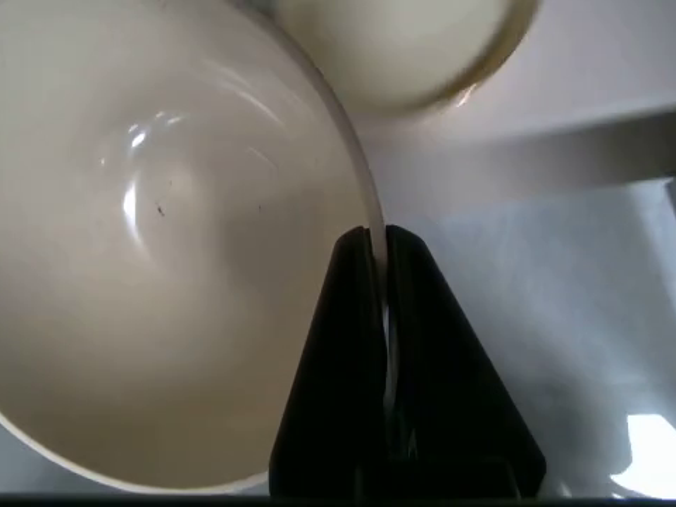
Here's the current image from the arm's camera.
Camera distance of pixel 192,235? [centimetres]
19cm
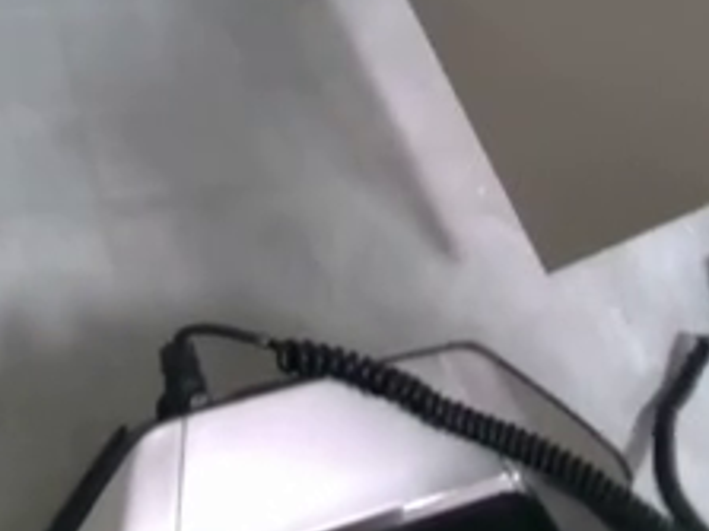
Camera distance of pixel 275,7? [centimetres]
98cm
